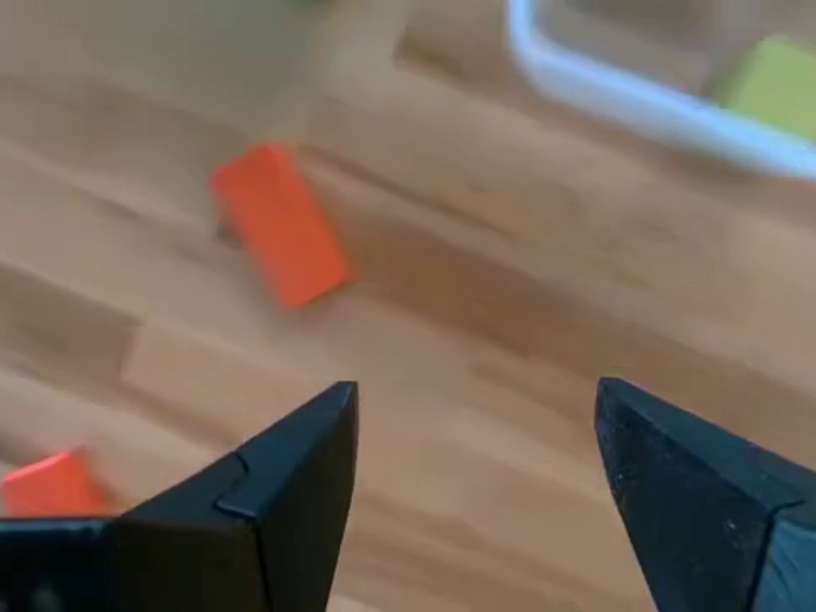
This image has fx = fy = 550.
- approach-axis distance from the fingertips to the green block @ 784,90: 13 cm.
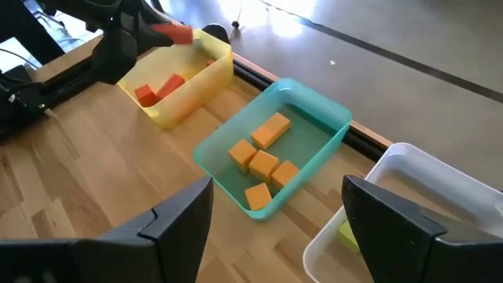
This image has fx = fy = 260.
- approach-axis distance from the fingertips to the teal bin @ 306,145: 27 cm.
